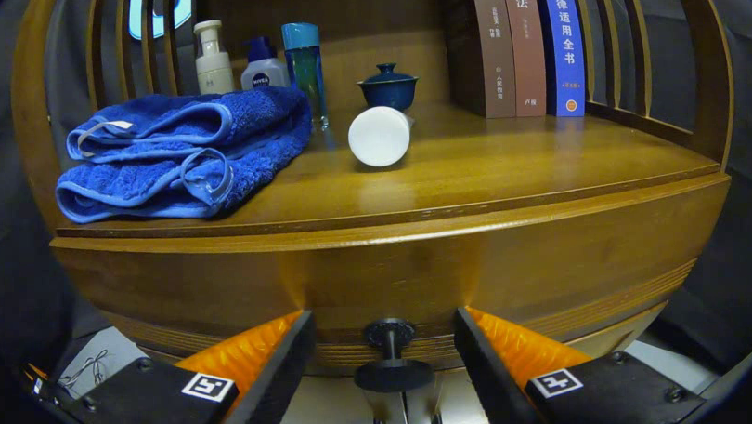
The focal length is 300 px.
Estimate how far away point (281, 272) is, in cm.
12.2
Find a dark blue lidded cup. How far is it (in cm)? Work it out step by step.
Location: (388, 87)
Edges: (359, 82), (415, 90)
Size in pixels = sqrt((415 - 359)**2 + (90 - 82)**2) = 57 px
Actual size ~ 6.4 cm
Distance from the camera = focal length * actual size / size in pixels = 300 * 6.4 / 57 = 33.7 cm
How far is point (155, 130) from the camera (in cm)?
15.4
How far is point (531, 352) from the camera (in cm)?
8.7
